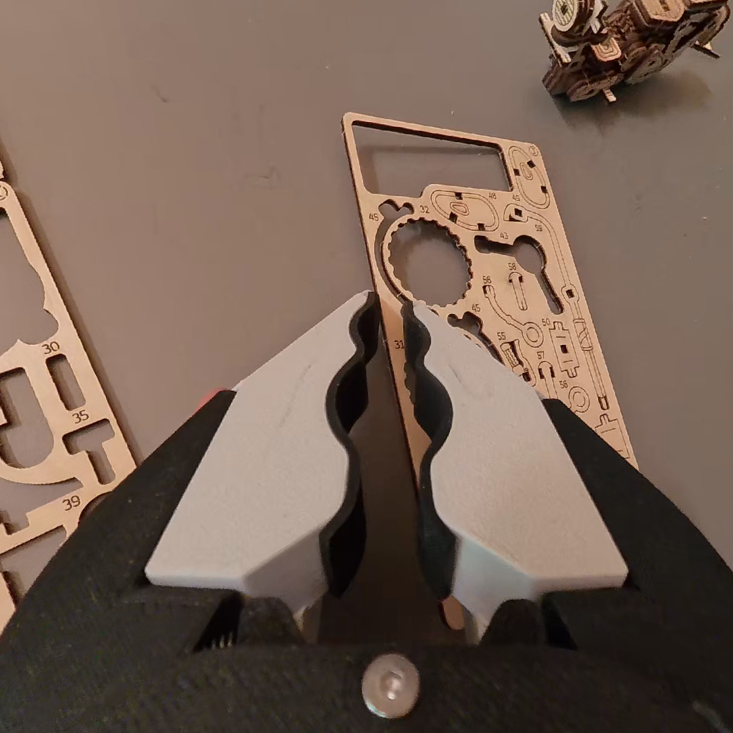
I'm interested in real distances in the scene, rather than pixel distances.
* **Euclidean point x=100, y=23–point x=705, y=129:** 10.9 inches
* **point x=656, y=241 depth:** 8.3 inches
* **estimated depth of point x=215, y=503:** 3.0 inches
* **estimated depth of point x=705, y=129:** 9.5 inches
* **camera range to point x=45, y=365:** 5.3 inches
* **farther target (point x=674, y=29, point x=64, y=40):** point x=674, y=29
